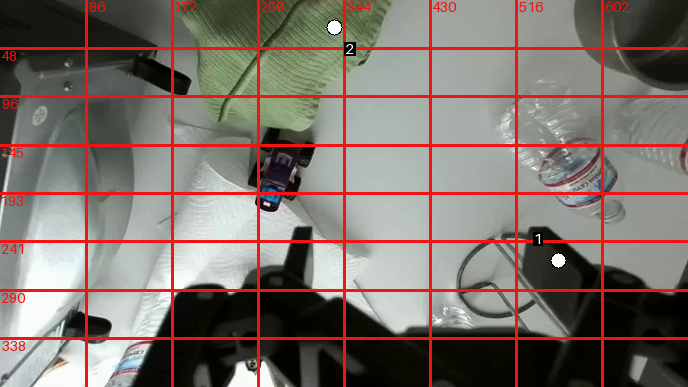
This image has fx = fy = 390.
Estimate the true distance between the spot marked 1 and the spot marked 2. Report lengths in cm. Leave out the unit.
24.0

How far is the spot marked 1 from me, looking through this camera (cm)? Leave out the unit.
13.5

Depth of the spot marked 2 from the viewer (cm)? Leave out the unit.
30.3

